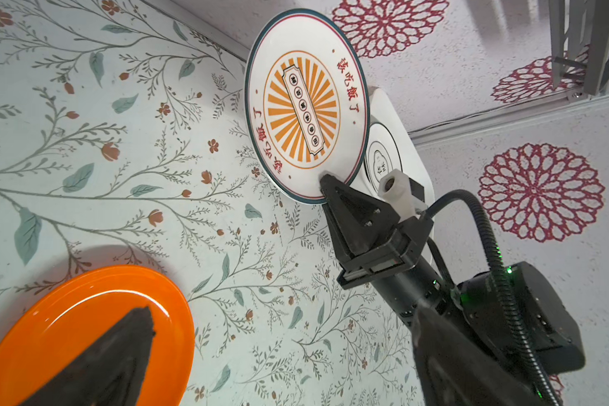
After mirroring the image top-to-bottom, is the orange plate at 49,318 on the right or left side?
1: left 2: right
1

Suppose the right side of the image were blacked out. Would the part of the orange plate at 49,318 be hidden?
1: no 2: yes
1

